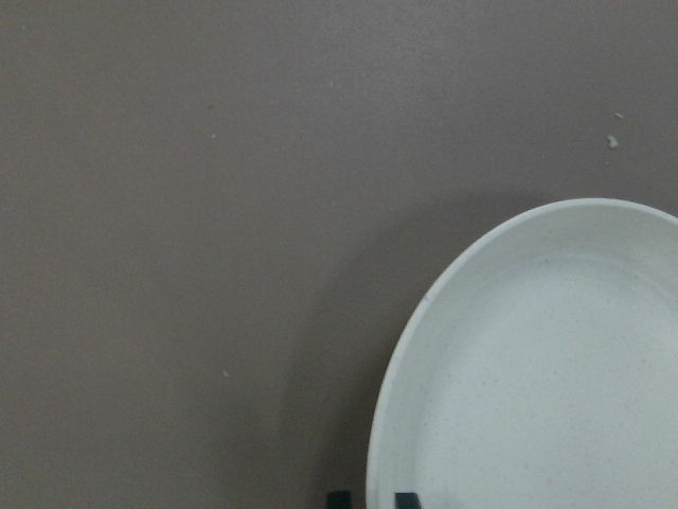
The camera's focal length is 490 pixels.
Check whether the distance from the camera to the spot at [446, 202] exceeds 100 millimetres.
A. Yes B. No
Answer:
A
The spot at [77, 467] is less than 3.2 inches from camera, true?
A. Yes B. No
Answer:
B
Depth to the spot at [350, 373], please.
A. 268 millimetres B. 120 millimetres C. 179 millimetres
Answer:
C
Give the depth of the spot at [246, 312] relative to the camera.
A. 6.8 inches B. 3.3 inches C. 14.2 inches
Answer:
A
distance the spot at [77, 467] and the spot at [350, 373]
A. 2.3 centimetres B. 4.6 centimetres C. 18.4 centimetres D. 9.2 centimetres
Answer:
D
